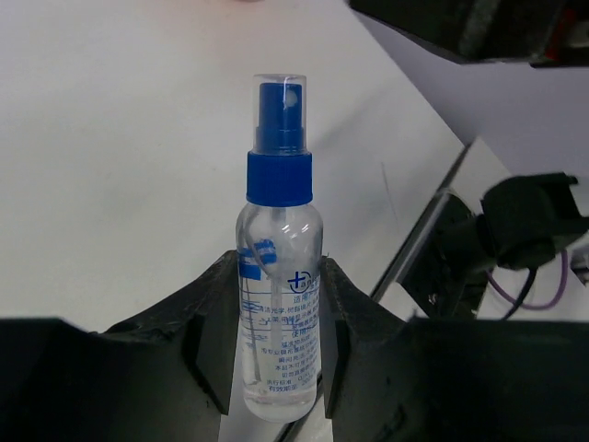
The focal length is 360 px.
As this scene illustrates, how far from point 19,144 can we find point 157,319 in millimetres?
256

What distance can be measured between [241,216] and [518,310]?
508mm

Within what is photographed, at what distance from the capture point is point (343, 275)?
0.12m

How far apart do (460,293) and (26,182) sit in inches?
17.65

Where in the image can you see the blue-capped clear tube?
(279, 304)

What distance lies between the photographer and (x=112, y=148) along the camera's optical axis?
292 mm

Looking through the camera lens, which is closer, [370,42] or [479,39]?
[479,39]

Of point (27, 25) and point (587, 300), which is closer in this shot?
point (27, 25)

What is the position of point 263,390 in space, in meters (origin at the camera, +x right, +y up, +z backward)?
(-0.012, -0.064, -0.138)

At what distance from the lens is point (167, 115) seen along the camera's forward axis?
0.33 m

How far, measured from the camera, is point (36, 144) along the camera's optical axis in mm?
264

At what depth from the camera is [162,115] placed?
329mm

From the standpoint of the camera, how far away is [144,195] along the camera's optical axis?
29.0 centimetres

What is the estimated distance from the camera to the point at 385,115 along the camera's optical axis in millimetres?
524

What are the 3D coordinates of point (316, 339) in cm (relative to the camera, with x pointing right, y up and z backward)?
(0.8, -4.5, -14.0)

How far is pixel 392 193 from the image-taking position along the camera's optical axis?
0.46 meters

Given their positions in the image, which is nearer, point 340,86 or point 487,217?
point 487,217

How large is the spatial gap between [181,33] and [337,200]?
0.24 meters
